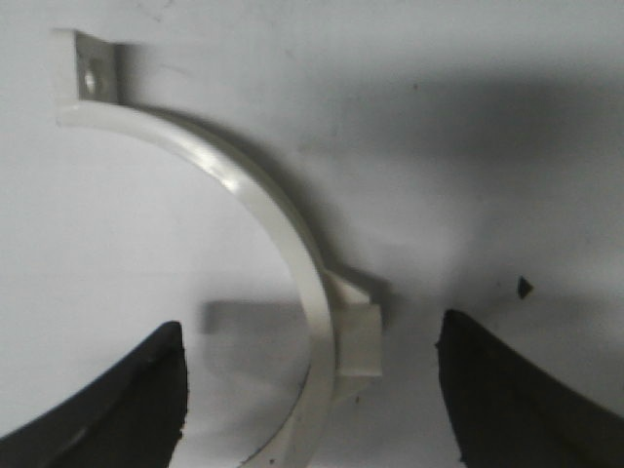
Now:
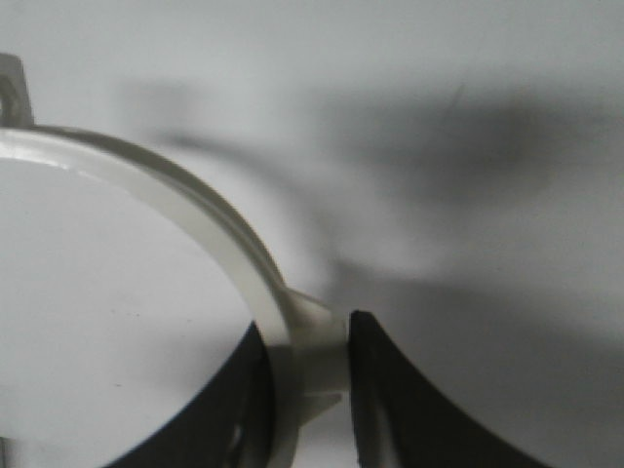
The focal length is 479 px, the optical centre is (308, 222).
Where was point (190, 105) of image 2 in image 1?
out of view
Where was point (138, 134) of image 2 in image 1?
out of view
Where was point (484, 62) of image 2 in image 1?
out of view
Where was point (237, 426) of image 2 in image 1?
on the gripper
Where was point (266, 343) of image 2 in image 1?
on the gripper
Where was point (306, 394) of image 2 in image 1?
on the gripper
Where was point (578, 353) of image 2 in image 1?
out of view
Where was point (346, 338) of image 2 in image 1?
on the gripper
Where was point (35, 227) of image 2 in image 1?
out of view
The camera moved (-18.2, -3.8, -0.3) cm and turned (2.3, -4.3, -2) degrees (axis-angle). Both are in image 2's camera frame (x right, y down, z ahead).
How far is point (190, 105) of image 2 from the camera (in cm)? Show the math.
In image 1: out of view, so can't triangulate
Estimated depth ≈ 15.0 cm
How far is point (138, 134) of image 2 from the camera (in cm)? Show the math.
In image 1: out of view, so can't triangulate
Estimated depth ≈ 15.3 cm
